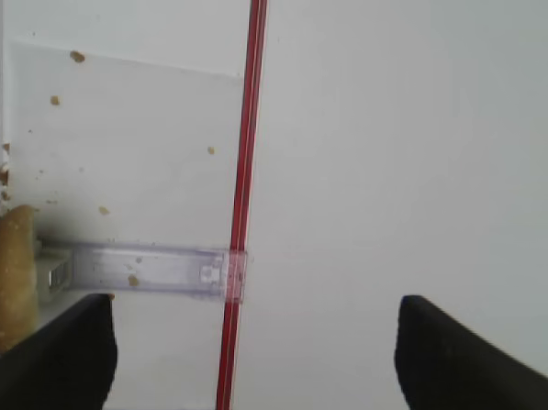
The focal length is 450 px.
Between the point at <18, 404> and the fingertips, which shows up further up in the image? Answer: The fingertips
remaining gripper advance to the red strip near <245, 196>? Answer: 192 millimeters
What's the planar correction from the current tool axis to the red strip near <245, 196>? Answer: Left 6 millimeters, down 34 millimeters
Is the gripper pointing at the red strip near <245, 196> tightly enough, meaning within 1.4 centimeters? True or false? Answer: False
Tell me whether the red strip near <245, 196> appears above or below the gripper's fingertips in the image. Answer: Above
